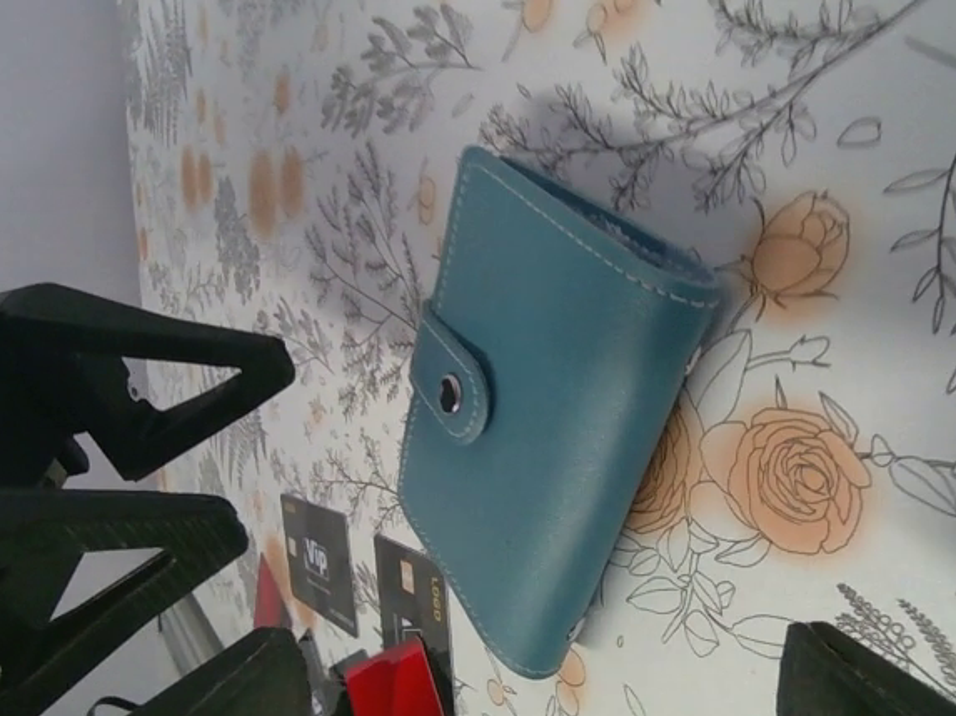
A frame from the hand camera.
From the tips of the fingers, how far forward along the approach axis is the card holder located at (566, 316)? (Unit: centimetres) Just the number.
6.1
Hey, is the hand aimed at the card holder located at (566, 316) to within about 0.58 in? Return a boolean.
False
